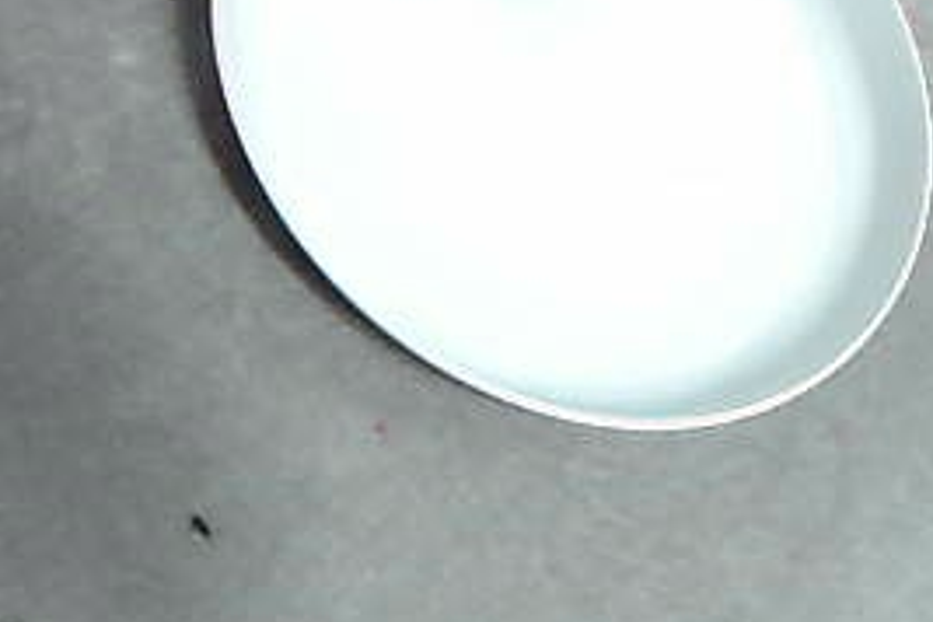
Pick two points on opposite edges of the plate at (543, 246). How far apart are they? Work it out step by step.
Real size ≈ 18.4 cm
Edge pixels: (212, 20), (927, 200)
Apparent size = sqrt((927 - 212)^2 + (200 - 20)^2) = 737 px
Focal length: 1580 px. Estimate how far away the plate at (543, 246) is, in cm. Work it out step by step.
Distance from the camera = focal length * real size / apparent size = 1580 * 18.4 / 737 = 39.4 cm
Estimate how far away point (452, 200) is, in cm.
36.9
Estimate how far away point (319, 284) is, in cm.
35.2
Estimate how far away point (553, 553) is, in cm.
35.3
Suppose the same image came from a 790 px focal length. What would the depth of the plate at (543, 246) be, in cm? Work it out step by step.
Distance from the camera = focal length * real size / apparent size = 790 * 18.4 / 737 = 19.7 cm
